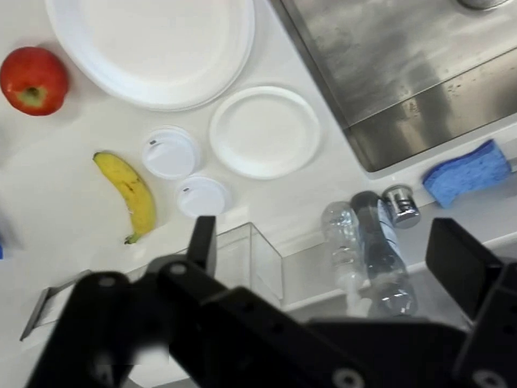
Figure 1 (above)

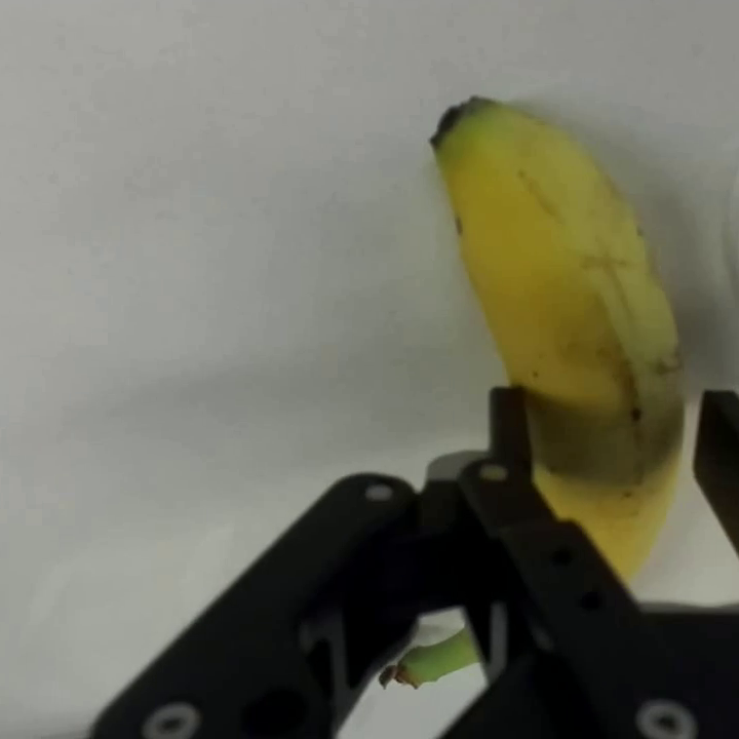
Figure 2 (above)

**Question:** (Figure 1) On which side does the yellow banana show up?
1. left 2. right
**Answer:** 1. left

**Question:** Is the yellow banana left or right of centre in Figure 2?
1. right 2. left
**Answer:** 1. right

